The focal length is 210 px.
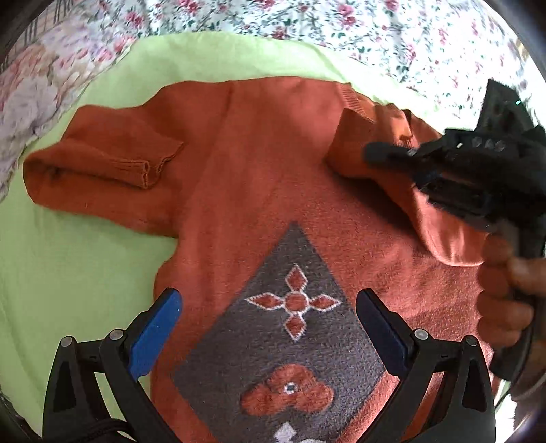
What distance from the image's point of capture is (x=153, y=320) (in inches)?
2.89

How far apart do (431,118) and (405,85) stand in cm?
8.8

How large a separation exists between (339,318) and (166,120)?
0.257 m

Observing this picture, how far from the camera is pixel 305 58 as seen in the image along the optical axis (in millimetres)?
261

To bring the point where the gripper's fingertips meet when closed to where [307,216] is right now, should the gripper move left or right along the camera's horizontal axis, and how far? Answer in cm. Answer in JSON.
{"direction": "right", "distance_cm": 3.4}

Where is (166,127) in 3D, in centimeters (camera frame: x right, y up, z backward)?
(-11.1, 10.9, -18.7)

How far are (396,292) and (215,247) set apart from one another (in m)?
0.171

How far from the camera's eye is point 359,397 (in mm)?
124

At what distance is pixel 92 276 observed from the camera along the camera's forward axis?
0.445ft

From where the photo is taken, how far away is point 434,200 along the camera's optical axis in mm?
138

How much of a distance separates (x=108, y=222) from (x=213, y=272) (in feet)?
0.390

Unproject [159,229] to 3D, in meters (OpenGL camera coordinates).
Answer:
(-0.090, 0.000, -0.156)

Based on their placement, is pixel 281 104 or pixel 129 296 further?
pixel 281 104

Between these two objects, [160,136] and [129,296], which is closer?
[129,296]

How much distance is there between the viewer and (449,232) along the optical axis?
0.644 ft

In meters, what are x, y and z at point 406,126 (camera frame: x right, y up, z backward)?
(0.214, 0.160, -0.249)

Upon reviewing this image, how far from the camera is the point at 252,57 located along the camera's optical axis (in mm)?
249

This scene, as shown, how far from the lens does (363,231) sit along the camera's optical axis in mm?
190

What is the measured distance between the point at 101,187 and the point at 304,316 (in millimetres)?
215

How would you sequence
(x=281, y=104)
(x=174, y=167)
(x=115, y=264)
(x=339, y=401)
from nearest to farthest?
(x=339, y=401) < (x=115, y=264) < (x=174, y=167) < (x=281, y=104)

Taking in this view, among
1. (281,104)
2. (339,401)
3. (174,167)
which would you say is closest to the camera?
(339,401)

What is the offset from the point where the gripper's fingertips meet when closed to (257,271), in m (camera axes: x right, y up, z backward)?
(-0.009, 0.003, -0.025)

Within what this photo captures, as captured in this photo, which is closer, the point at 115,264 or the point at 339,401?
the point at 339,401

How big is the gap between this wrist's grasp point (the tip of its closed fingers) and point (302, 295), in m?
0.039

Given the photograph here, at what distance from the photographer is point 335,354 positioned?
13.9cm

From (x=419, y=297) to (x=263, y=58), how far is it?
389 millimetres

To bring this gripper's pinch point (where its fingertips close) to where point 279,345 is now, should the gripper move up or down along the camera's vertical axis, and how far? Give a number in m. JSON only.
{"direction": "down", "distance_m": 0.050}
